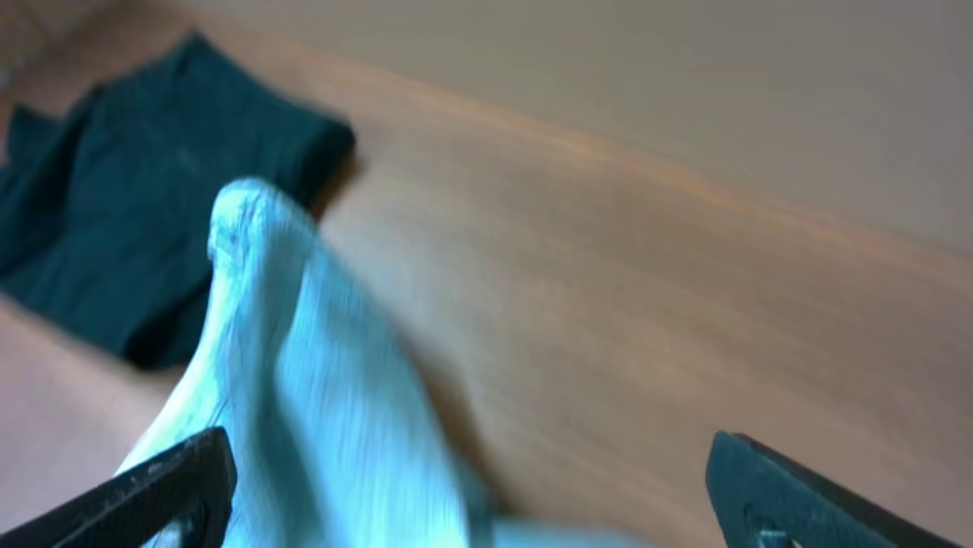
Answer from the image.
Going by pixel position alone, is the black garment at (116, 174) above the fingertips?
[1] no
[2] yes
2
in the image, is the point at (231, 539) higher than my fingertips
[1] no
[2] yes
1
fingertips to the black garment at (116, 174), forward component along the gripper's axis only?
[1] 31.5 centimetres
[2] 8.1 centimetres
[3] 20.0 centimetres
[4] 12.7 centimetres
1
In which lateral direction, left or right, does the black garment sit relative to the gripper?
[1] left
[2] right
1
